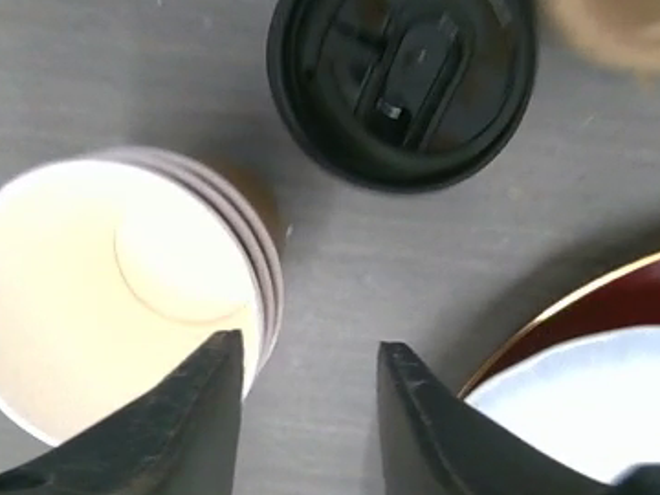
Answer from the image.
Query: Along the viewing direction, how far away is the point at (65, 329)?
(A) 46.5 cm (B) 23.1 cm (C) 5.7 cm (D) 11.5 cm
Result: (B) 23.1 cm
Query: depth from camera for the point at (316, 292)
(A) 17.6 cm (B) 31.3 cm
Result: (B) 31.3 cm
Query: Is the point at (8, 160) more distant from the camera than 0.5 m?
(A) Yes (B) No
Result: (B) No
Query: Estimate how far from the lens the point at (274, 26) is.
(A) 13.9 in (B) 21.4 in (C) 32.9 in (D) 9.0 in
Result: (D) 9.0 in
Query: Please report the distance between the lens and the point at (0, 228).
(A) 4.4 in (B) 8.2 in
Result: (B) 8.2 in
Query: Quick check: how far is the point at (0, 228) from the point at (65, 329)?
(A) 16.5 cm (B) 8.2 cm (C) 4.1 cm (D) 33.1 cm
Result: (C) 4.1 cm
